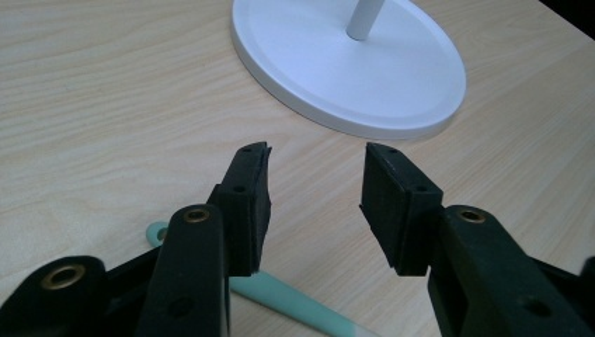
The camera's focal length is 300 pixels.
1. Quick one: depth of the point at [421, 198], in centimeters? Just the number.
7.9
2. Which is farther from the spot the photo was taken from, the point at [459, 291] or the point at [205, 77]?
point at [205, 77]
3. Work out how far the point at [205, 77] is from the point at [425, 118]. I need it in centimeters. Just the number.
16.0
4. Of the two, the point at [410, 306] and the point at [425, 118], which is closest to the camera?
point at [410, 306]
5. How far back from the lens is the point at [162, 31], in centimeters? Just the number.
21.8
